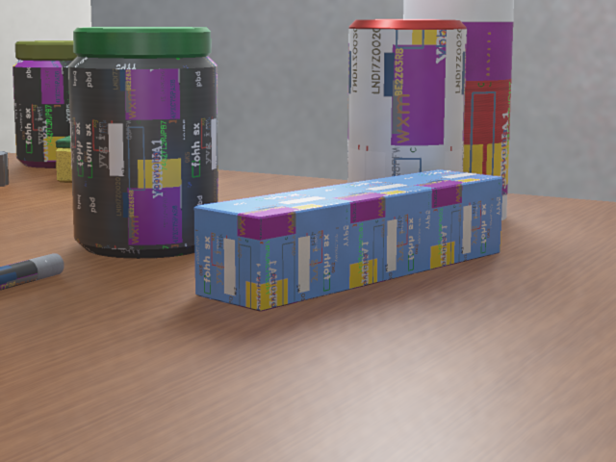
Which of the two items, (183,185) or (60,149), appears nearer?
(183,185)

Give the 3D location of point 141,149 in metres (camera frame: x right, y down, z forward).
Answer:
(-0.084, -0.041, 0.597)

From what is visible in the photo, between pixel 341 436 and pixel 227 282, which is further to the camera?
pixel 227 282

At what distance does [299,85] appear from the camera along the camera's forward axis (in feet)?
4.22

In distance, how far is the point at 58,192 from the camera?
0.84 m

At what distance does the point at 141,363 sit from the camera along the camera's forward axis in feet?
1.41

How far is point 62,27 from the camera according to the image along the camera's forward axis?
3.71 metres

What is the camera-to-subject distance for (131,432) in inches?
14.14

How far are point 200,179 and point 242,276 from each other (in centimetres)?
12.0

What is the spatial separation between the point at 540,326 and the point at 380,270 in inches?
3.92

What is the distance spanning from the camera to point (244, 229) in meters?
0.50

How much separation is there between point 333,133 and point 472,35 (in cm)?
58.3

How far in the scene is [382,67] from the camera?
0.64 metres

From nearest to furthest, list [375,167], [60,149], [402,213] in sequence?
[402,213] → [375,167] → [60,149]

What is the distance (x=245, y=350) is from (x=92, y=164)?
0.20 m

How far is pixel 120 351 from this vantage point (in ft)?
1.46

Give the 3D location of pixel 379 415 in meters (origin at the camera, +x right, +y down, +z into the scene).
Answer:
(0.023, 0.059, 0.375)

